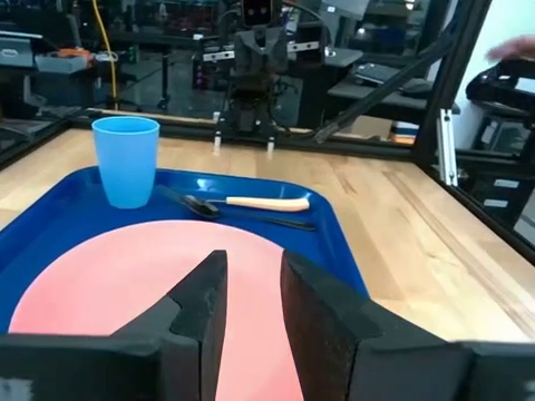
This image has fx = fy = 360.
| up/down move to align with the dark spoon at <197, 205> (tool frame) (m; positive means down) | 0.11 |
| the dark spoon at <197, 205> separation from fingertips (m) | 0.36 |
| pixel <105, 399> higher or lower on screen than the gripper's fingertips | lower |
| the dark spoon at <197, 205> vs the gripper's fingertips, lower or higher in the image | higher |
